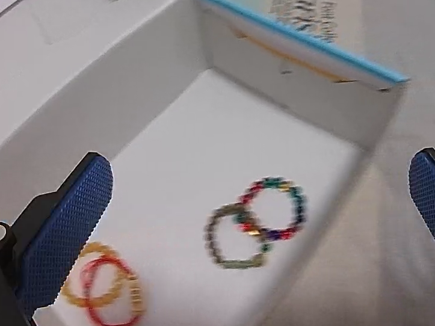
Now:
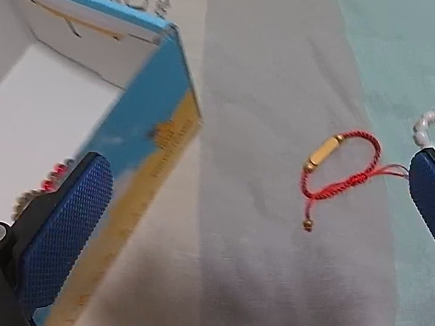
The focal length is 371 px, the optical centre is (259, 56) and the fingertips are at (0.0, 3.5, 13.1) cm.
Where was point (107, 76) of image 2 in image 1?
[299, 110]
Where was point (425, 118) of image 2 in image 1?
out of view
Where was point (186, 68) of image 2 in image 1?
[390, 113]
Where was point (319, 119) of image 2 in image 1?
out of view
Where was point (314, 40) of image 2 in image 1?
out of view
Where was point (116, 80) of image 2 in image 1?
[312, 116]
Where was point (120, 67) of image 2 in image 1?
[321, 105]
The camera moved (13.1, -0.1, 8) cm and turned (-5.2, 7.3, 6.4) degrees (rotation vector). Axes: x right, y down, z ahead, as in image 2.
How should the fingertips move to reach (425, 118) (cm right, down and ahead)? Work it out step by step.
In image 1: out of view, so can't triangulate
Estimated depth ≈ 30.1 cm
Right of the camera ≈ 14.7 cm
Down from the camera ≈ 5.5 cm
From the fingertips = (right, down, depth) - fingertips = (14.7, 5.5, 30.1) - (0.0, 3.5, 13.1) = (14.7, 2.0, 17.0) cm
Is that point where the fingertips would close? no
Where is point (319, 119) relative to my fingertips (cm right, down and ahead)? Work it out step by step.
In image 1: out of view, so can't triangulate
Estimated depth ≈ 31.1 cm
Right of the camera ≈ 5.2 cm
Down from the camera ≈ 5.4 cm
From the fingertips = (right, down, depth) - fingertips = (5.2, 5.4, 31.1) - (0.0, 3.5, 13.1) = (5.2, 1.9, 18.0) cm
Is that point where the fingertips would close? no
